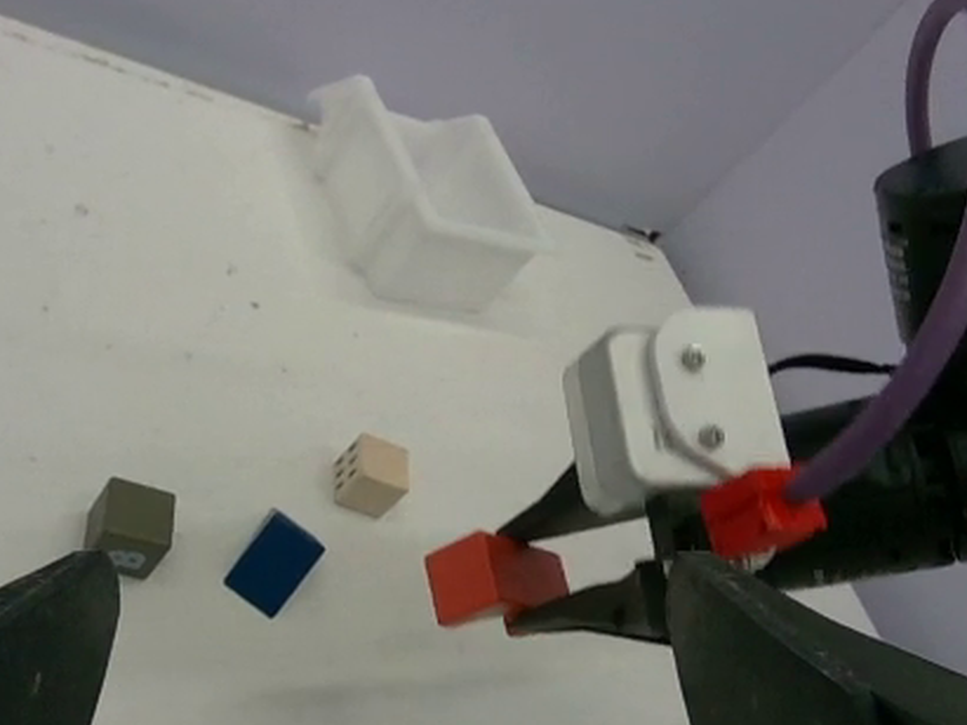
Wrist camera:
Input: Splitting the image with a vertical line between the olive cube at x=128, y=526 and the beige cube at x=375, y=467, is the olive cube at x=128, y=526 in the left or right part?
Output: left
Input: Coming at the olive cube at x=128, y=526 from the side opposite the gripper: is that from the left or right in the image?
Output: left
